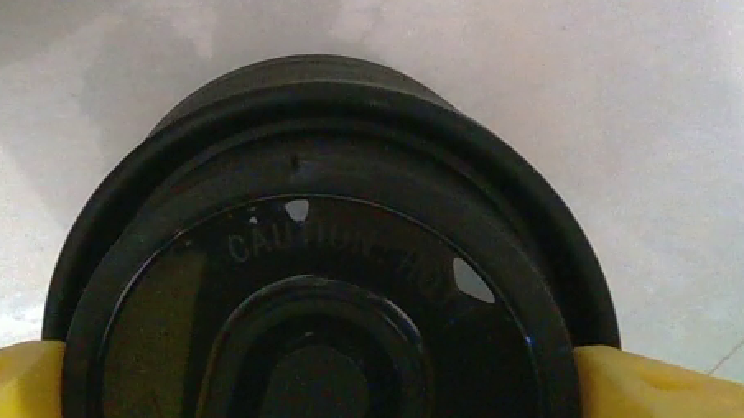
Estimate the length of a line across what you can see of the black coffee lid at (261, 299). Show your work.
Physical span ~ 8.4 cm
Endpoints: (50, 299), (608, 299)
Span in the image = 608 - 50 = 558 px
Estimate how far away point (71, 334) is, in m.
0.09
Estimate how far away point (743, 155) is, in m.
0.15
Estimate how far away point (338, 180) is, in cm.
8.2
